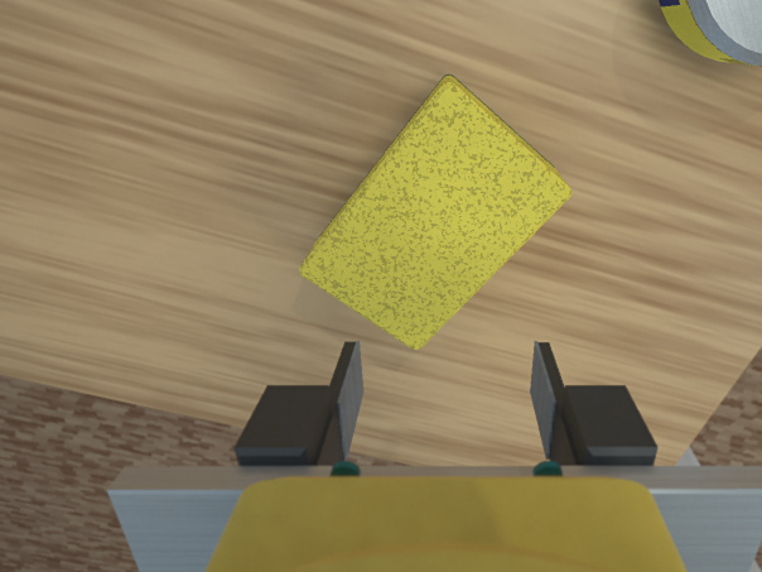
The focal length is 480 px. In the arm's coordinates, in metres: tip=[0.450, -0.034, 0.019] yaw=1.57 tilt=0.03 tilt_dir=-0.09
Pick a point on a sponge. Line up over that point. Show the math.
Sponge: at (435, 216)
Where the gripper would land: (448, 241)
Gap right in the picture ≈ -0.005 m
Gap up in the picture ≈ 0.012 m
Picture right, in the arm's axes = (cos(yaw), sin(yaw)) = (cos(1.57), sin(1.57)) = (0.001, 1.000)
Picture up, in the arm's axes = (-sin(yaw), cos(yaw)) = (-1.000, 0.001)
Move = gap right × picture right + gap up × picture up = -0.005 × (0.001, 1.000) + 0.012 × (-1.000, 0.001) = (-0.012, -0.005) m
Target = tip + move = (0.450, -0.034) + (-0.012, -0.005) = (0.438, -0.039) m
Distance to move = √((-0.012)² + (-0.005)²) = 0.013 m
Lined up to begin with (within 0.02 m)? 0.013 < 0.02, so yes
